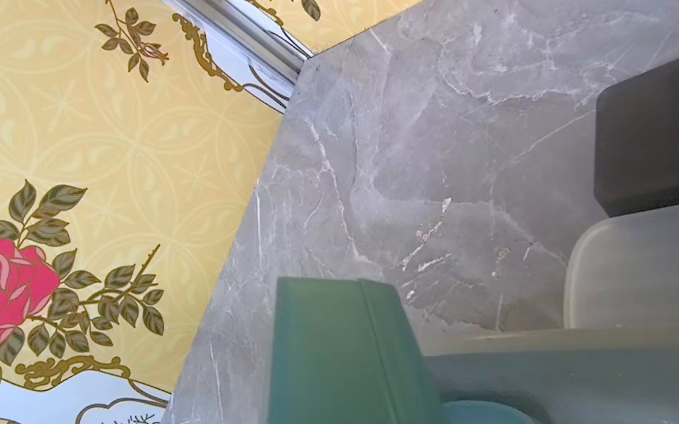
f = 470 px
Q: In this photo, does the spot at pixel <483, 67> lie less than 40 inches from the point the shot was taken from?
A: yep
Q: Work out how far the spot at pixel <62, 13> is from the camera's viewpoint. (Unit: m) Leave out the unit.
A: 0.607
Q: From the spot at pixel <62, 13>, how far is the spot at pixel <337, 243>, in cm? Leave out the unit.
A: 46.8
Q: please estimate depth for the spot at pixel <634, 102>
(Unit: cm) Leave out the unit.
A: 25.7
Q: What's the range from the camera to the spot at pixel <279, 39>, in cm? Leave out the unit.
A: 70.1
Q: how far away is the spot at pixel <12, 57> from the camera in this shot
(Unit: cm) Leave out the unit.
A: 57.2
